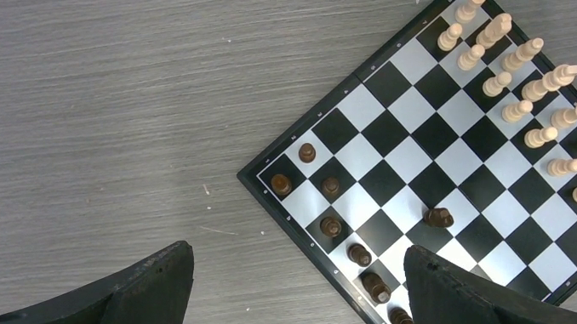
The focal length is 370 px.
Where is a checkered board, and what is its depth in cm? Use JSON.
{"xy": [419, 149], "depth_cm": 33.0}
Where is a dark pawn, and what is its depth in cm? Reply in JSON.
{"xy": [437, 217], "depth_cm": 29.8}
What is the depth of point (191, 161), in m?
0.349
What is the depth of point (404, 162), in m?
0.330
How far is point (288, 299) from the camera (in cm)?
34.4
